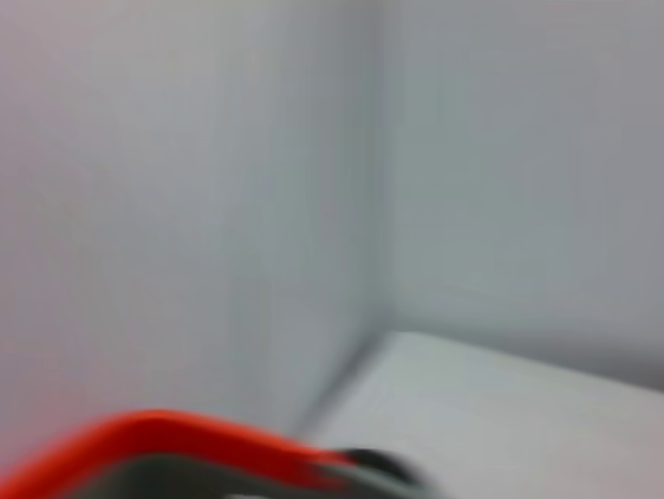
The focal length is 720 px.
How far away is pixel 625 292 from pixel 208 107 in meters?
0.562

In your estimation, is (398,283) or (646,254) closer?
(646,254)

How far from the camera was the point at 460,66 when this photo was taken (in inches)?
32.10

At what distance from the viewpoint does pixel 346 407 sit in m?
0.773

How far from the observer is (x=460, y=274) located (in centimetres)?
90.4

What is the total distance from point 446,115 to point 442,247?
0.538ft

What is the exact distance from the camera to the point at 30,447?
393mm

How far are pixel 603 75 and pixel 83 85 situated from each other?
577mm

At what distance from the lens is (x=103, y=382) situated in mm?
447

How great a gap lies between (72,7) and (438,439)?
52.8 cm

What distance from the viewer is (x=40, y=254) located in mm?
382

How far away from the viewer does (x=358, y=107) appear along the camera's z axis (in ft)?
2.748

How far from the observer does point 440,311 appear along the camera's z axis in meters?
0.930

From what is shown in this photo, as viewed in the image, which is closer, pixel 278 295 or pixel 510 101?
pixel 278 295

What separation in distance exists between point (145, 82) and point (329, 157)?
1.109 feet

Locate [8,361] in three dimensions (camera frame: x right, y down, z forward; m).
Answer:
(-0.167, 0.058, 0.370)

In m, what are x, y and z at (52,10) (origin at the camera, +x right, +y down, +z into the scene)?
(-0.144, -0.124, 0.374)

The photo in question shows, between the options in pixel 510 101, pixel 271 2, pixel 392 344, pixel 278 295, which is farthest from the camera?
pixel 392 344

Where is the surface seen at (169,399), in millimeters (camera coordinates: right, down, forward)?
(-118, 109, 521)

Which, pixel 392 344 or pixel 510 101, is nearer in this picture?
pixel 510 101

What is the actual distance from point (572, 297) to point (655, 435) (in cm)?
18.4

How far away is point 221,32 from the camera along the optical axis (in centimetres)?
53.5

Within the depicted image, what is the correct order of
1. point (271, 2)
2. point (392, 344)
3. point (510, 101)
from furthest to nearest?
point (392, 344) > point (510, 101) > point (271, 2)
